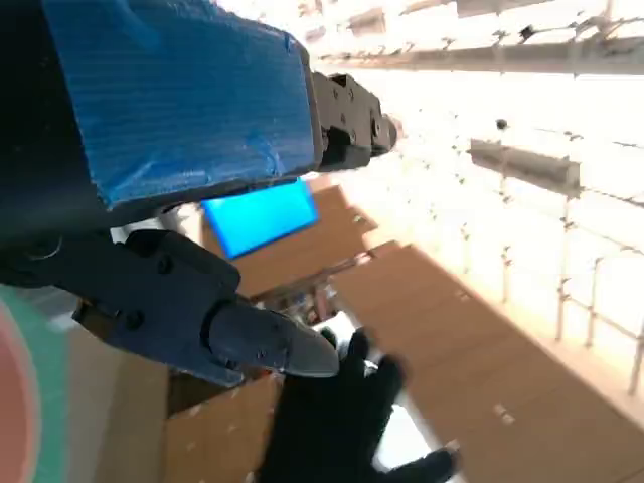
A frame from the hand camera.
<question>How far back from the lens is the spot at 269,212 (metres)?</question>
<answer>About 1.30 meters.</answer>
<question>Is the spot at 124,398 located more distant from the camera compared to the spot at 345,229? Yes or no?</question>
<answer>No.</answer>
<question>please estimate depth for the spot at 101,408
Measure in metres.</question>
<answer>About 1.88 meters.</answer>
